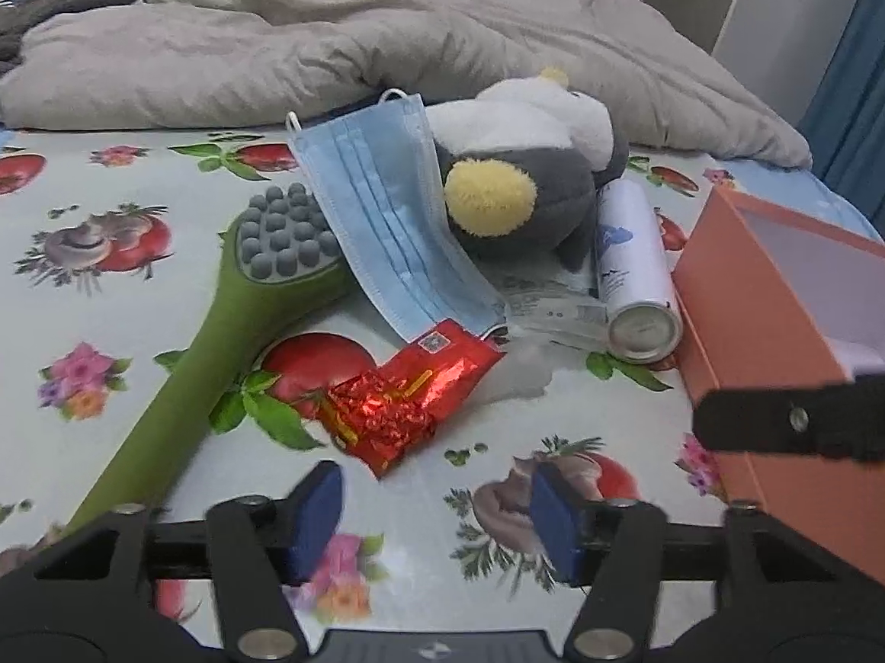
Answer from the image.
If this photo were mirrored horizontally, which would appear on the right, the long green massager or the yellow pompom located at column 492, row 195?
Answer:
The long green massager
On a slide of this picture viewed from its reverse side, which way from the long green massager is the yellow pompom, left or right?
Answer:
Left
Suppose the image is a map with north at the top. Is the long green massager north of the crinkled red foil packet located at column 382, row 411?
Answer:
Yes
